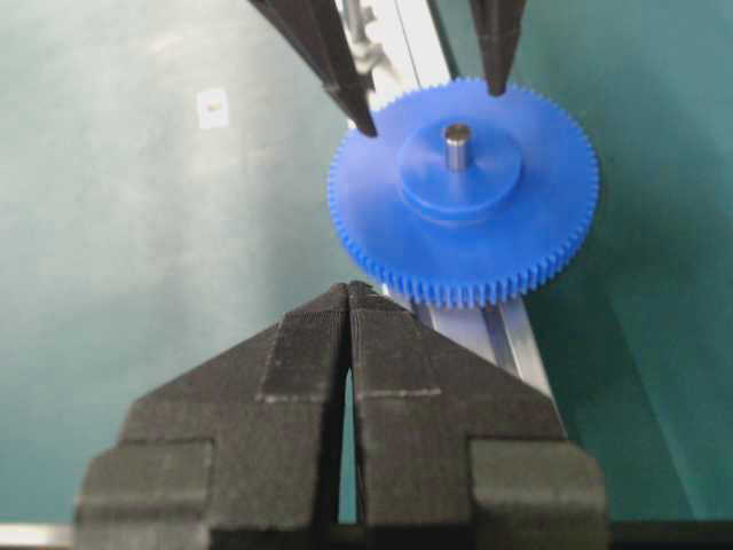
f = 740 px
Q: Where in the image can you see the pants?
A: Not in frame
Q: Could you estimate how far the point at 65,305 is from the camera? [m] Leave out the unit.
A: 0.392
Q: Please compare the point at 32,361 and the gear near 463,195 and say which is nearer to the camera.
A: gear near 463,195
